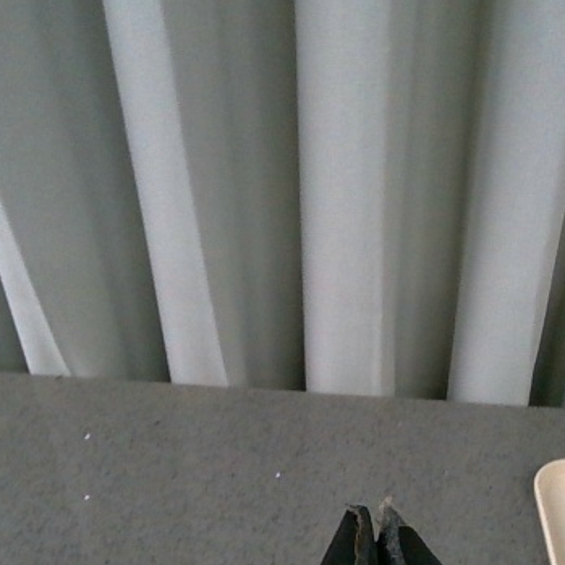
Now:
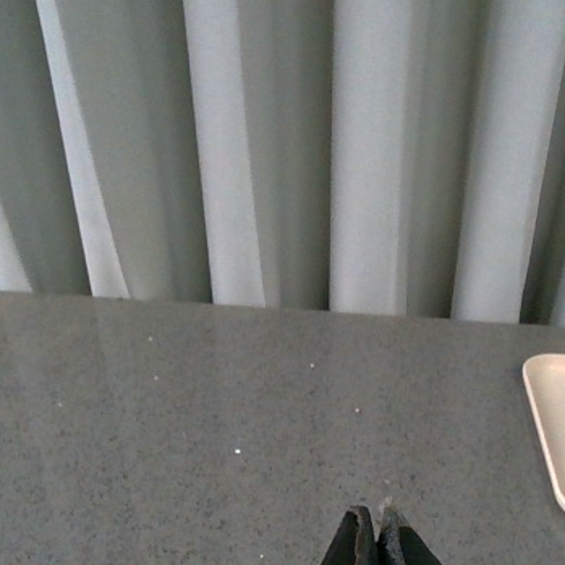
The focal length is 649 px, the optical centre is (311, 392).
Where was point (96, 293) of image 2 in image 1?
[33, 372]
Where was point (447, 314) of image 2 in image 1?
[444, 391]
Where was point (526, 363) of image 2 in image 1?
[539, 472]
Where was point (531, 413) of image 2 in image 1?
[546, 548]
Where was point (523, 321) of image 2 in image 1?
[534, 398]
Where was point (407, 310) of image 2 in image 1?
[396, 388]
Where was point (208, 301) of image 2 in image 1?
[163, 381]
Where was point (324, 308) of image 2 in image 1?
[298, 389]
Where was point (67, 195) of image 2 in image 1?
out of view
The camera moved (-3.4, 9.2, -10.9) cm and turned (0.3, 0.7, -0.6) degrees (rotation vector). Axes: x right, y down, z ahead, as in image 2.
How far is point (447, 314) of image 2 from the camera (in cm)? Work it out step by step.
In image 1: (444, 391)
Lens distortion: small
Without the rotation = (444, 391) rotated by (-0.3, -0.7, 0.6) degrees = (436, 396)
Disparity in y = 396 − 314 = 82 px
Pixels from centre = 396 − 392 = 4 px
Depth = (focal length × move down − pixels from centre × move ahead) / disparity = (649 × 9.2 − 4 × (-10.9)) / 82 = (5970.8 − (-43.6)) / 82 = 6014.4 / 82 = 73.3 cm
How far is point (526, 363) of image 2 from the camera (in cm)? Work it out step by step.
In image 1: (539, 472)
Lens distortion: small
Without the rotation = (539, 472) rotated by (-0.3, -0.7, 0.6) degrees = (529, 477)
Disparity in y = 477 − 363 = 114 px
Pixels from centre = 477 − 392 = 85 px
Depth = (focal length × move down − pixels from centre × move ahead) / disparity = (649 × 9.2 − 85 × (-10.9)) / 114 = (5970.8 − (-926.5)) / 114 = 6897.3 / 114 = 60.5 cm
